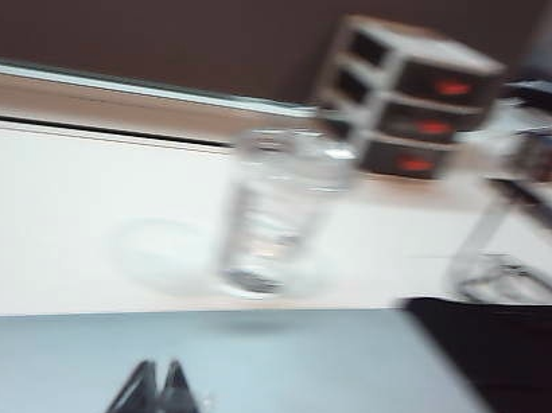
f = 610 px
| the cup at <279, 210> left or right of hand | Right |
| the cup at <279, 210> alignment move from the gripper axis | 0.046 m right, 0.160 m down |
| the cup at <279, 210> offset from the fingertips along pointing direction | 0.272 m |
